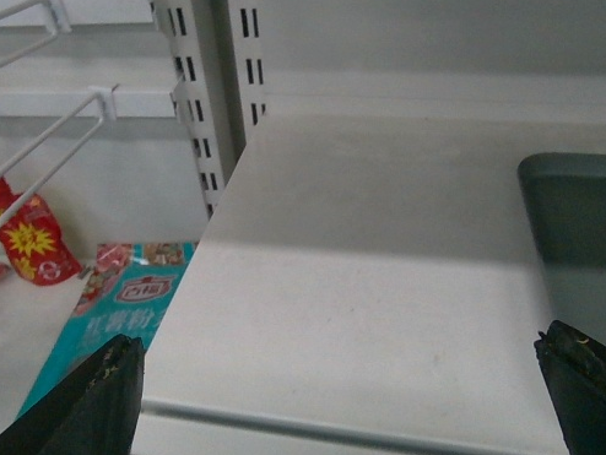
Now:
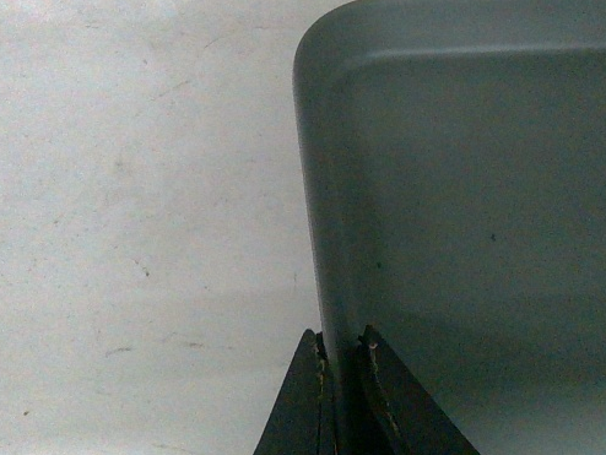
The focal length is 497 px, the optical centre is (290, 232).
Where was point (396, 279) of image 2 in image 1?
[562, 236]
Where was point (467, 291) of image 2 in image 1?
[588, 243]
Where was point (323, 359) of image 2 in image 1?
on the gripper
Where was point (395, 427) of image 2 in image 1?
on the gripper
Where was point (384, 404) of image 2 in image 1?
on the gripper
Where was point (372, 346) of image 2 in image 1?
on the gripper
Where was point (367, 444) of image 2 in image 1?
on the gripper
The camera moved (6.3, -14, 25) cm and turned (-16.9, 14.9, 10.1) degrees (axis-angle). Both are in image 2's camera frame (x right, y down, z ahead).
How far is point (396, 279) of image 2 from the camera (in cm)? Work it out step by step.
In image 1: (562, 236)
Lens distortion: small
Corrected for the turn = (562, 236) rotated by (16.9, -14.9, -10.1) degrees = (405, 57)
Disparity in y = 57 - 279 = -222 px
Pixels from centre = 57 - 232 = -175 px
Depth = (focal length × move down - pixels from centre × move ahead) / disparity = (497 × (-14) - (-175) × 25) / (-222) = (-6958 - (-4375)) / (-222) = -2583 / (-222) = 11.6 cm
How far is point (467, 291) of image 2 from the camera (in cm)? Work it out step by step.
In image 1: (588, 243)
Lens distortion: small
Corrected for the turn = (588, 243) rotated by (16.9, -14.9, -10.1) degrees = (428, 61)
Disparity in y = 61 - 291 = -230 px
Pixels from centre = 61 - 232 = -171 px
Depth = (focal length × move down - pixels from centre × move ahead) / disparity = (497 × (-14) - (-171) × 25) / (-230) = (-6958 - (-4275)) / (-230) = -2683 / (-230) = 11.7 cm
